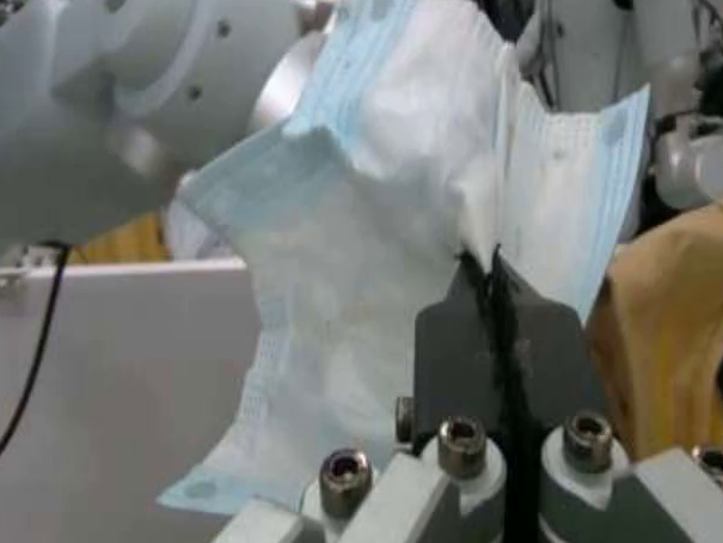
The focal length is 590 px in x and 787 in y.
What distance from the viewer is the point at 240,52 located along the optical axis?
27.8 cm

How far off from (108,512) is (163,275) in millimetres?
216

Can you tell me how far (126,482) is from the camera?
648mm

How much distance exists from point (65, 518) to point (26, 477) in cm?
5.1

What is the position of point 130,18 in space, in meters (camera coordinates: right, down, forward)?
(-0.100, -0.083, 0.271)

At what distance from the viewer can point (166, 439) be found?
0.633m

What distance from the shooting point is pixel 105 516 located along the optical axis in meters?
0.660

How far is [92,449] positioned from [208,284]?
191mm

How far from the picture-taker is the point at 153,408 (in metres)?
0.628

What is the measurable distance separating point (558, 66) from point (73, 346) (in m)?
0.893

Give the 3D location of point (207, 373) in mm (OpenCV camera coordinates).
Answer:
(-154, 78, 615)

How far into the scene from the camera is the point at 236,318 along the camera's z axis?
0.602 meters

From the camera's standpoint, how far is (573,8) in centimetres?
104.9

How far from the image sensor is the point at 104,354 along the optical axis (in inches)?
24.56

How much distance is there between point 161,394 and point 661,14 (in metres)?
0.837

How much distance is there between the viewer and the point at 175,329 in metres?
0.610

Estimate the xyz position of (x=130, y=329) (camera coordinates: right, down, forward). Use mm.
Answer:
(-229, 44, 616)
